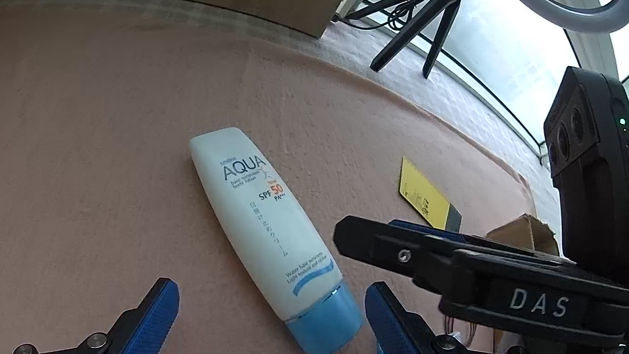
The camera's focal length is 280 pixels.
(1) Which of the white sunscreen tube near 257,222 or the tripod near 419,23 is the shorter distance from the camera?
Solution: The white sunscreen tube, it seems.
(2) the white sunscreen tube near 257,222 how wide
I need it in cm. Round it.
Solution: It measures about 4 cm.
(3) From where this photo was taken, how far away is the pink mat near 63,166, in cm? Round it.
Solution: Approximately 13 cm.
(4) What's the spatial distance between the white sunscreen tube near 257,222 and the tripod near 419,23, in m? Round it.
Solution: It's about 0.31 m.
